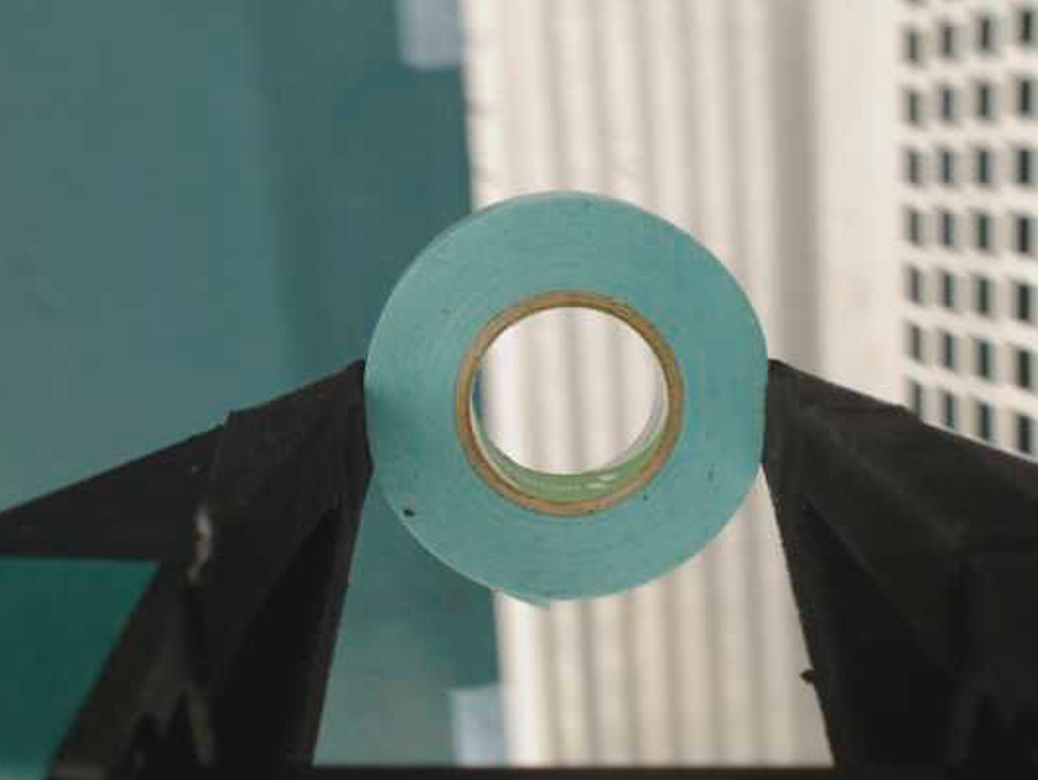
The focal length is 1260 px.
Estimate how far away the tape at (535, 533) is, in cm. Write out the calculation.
Real size: about 5.1 cm
Edges: (566, 193), (566, 598)
Size in the image = 598 - 193 = 405 px
Distance from the camera = focal length * real size / size in the image = 1260 * 5.1 / 405 = 15.9 cm
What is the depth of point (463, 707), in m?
0.354
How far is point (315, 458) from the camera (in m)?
0.126
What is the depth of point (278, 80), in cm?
31.9
